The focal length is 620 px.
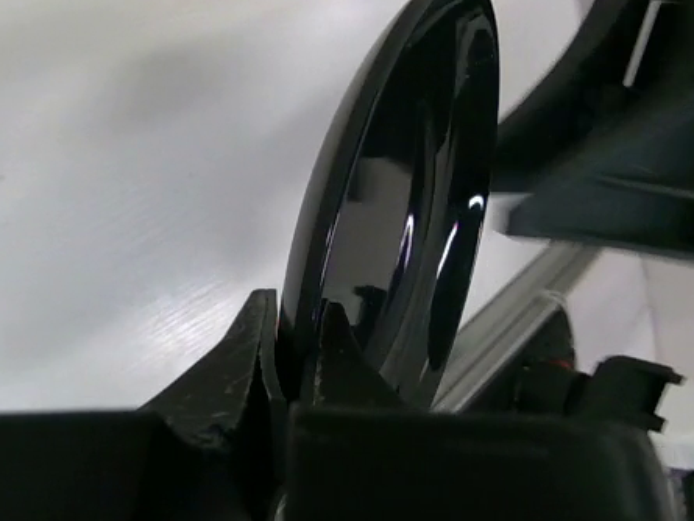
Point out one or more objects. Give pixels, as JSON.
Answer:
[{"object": "plate", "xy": [412, 205]}]

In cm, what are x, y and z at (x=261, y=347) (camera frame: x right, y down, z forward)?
(-1.5, 1.5, 10.7)

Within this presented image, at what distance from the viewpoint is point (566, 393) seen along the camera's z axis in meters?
0.587

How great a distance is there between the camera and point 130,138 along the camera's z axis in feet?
1.128

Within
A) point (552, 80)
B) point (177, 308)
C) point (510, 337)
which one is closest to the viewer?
point (552, 80)

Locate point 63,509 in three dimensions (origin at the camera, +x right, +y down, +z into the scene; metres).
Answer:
(-0.015, 0.013, 0.031)

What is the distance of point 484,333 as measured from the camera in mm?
608

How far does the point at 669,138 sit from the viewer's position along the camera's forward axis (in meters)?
0.194

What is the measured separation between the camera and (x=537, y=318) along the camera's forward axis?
25.55 inches

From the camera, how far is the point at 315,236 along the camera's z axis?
117 mm

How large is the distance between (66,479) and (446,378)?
560 mm

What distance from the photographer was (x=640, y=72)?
0.860ft

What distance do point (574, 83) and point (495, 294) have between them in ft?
1.207

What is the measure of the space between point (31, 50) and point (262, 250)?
183 mm

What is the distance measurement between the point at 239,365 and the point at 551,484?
0.070 meters

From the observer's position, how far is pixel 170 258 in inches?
14.56

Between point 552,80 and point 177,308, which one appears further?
point 177,308

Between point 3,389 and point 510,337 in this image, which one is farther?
point 510,337
